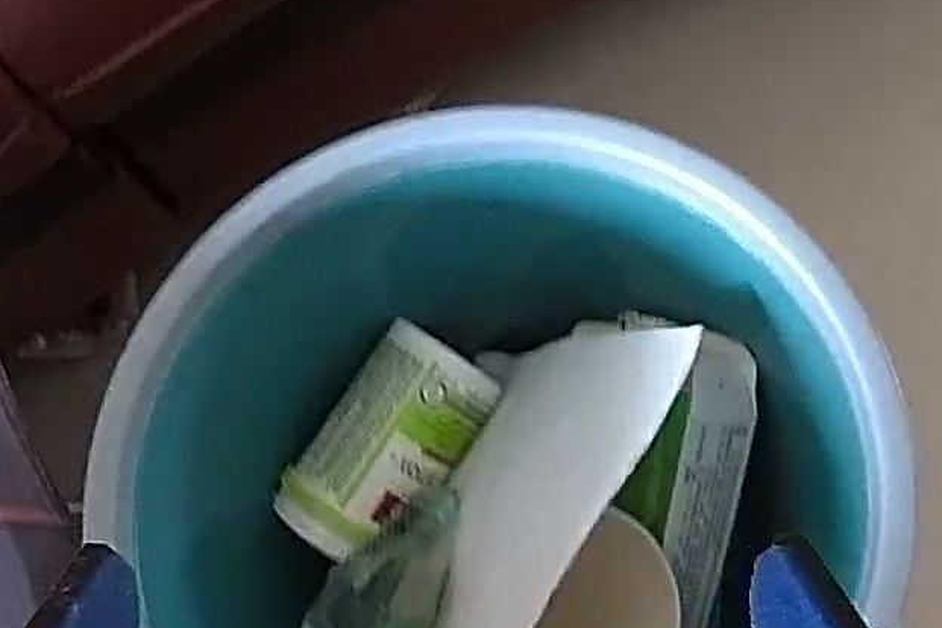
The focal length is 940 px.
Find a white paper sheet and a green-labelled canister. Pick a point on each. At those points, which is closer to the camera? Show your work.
White paper sheet: at (552, 502), depth ≈ 26.6 cm
Green-labelled canister: at (392, 434), depth ≈ 33.9 cm
Compare the depths: 26.6 < 33.9
Answer: white paper sheet
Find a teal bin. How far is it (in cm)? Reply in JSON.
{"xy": [876, 423], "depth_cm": 22.8}
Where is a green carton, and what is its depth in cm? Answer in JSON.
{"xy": [704, 487], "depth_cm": 30.5}
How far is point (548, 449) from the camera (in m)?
0.291
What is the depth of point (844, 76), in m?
0.740
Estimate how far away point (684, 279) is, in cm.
30.4
